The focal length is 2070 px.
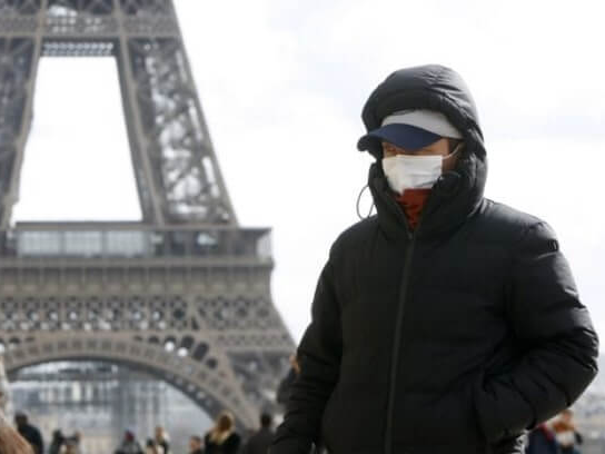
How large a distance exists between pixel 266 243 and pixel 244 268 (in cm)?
118

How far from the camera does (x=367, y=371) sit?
560 cm

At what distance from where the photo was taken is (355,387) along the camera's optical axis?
5640mm

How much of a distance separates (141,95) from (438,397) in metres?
50.4

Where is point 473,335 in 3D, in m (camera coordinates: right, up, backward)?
(0.45, -0.29, -5.50)

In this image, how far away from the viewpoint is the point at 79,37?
2232 inches

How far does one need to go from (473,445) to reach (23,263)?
5046cm

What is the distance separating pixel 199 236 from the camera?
55.3 metres

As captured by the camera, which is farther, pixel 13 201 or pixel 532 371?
pixel 13 201

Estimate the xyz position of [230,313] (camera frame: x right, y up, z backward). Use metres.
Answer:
(-1.86, -2.24, -53.85)

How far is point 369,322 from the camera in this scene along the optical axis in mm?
5624

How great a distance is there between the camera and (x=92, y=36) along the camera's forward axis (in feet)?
185

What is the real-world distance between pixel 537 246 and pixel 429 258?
0.29 m

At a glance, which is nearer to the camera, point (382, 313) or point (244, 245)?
point (382, 313)

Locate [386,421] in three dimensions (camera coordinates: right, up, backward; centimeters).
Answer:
(22, -52, -553)

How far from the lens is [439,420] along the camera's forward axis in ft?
17.8

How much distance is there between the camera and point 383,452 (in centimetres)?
554

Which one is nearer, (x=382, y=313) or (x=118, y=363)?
(x=382, y=313)

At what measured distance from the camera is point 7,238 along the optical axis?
182 ft

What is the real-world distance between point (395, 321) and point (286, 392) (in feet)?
35.0

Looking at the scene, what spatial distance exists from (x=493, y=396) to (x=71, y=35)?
171 feet
